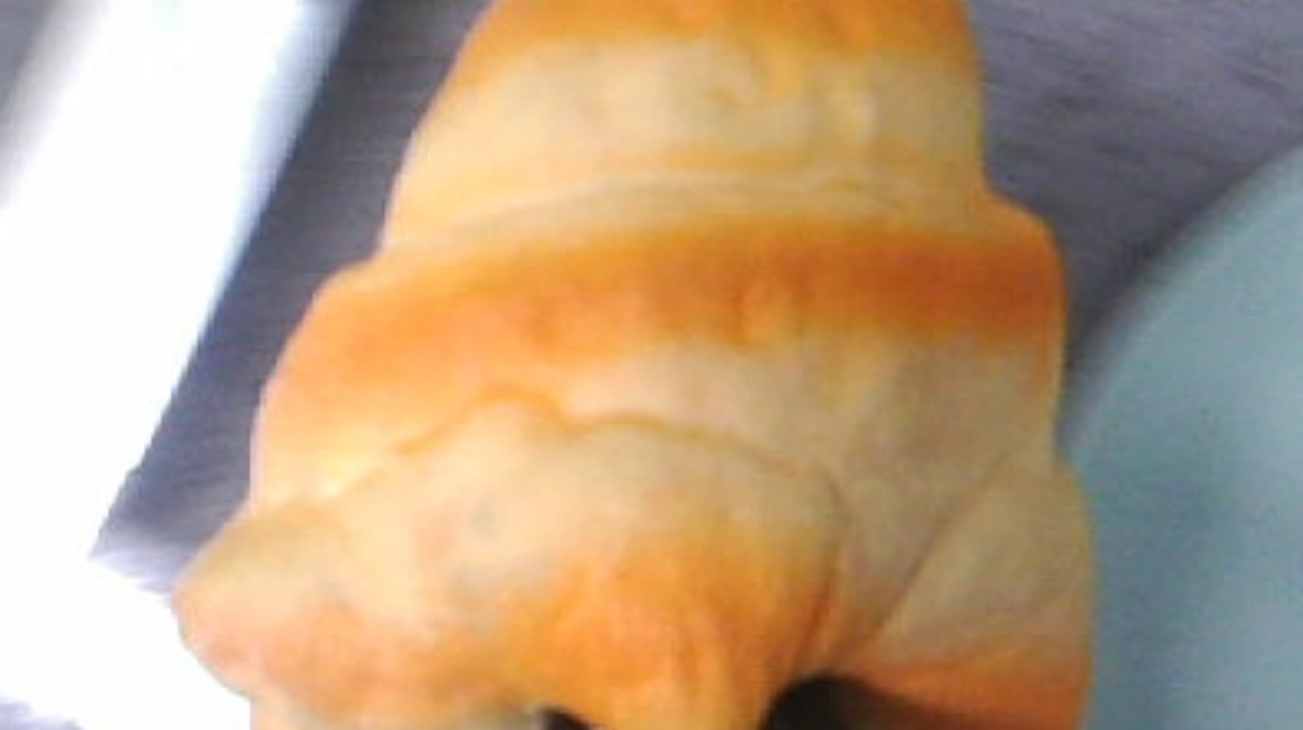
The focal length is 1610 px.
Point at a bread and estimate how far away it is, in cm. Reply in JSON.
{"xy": [666, 429], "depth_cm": 10.3}
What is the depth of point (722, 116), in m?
0.11
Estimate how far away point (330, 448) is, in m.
0.11
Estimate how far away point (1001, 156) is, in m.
0.29
